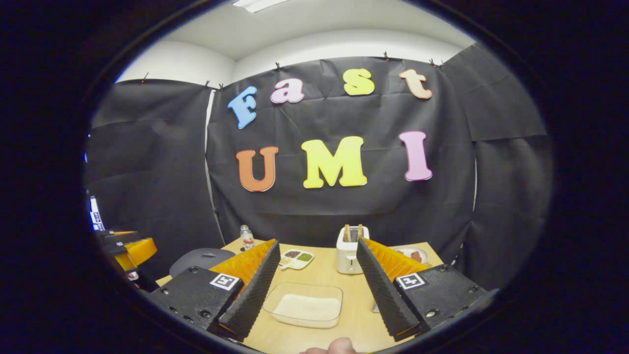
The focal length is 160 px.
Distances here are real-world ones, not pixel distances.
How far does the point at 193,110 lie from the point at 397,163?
144.8 cm

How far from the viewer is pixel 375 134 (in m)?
0.806

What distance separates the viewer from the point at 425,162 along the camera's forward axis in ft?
2.395

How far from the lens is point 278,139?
91.1cm

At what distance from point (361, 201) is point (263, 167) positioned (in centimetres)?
62.1

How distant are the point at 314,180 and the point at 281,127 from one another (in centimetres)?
42.3

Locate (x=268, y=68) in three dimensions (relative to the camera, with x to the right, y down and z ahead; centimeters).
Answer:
(-37.9, -101.5, 90.3)

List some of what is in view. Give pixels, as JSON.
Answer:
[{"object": "rice cooker", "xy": [199, 259]}]

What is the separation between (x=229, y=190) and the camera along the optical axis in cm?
95.1

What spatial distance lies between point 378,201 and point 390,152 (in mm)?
310

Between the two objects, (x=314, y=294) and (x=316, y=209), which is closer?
(x=314, y=294)

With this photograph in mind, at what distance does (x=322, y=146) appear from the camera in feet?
2.875

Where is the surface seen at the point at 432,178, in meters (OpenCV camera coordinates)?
(0.665, -0.014, 0.719)

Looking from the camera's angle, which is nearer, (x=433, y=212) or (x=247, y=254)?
(x=247, y=254)

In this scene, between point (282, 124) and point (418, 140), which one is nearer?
point (418, 140)

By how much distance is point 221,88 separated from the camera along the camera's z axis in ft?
2.716

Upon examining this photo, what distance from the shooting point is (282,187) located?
91.4cm

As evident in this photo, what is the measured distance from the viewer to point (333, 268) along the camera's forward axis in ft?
1.874
